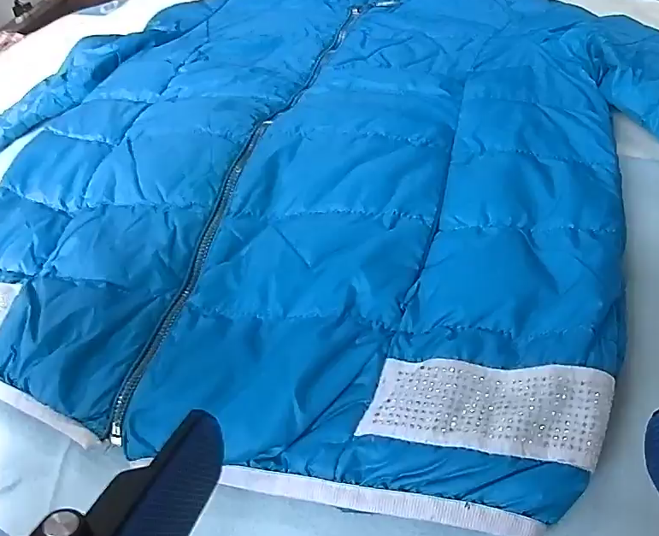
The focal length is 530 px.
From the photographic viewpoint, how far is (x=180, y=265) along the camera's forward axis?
26.7 cm

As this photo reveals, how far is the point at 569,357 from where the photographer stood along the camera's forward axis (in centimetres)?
19.0

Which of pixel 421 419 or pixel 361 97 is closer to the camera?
pixel 421 419

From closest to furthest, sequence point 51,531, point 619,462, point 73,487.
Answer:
point 51,531 < point 619,462 < point 73,487

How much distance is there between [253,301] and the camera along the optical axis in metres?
0.24

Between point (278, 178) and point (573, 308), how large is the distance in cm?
17.5

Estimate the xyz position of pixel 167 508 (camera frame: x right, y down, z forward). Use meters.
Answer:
(-0.031, 0.042, 0.085)

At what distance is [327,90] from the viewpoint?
0.36m

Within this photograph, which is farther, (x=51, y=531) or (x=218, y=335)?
(x=218, y=335)

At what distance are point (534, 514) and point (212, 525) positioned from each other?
0.12m

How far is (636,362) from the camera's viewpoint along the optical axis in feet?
0.65

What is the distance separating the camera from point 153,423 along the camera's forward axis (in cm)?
21.1

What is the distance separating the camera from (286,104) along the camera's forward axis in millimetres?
356

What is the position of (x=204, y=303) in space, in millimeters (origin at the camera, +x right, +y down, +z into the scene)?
(-61, 17, 248)

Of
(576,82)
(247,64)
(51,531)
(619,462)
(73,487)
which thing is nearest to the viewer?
(51,531)

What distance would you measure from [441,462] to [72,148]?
34.6 cm

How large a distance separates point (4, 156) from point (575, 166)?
0.51 m

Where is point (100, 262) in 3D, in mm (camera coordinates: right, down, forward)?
(-126, -3, 268)

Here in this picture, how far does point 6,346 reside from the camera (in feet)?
0.77

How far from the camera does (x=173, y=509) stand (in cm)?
8.7

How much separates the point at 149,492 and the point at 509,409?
5.69 inches

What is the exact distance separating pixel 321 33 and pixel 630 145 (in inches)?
10.91

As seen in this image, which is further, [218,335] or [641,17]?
[641,17]
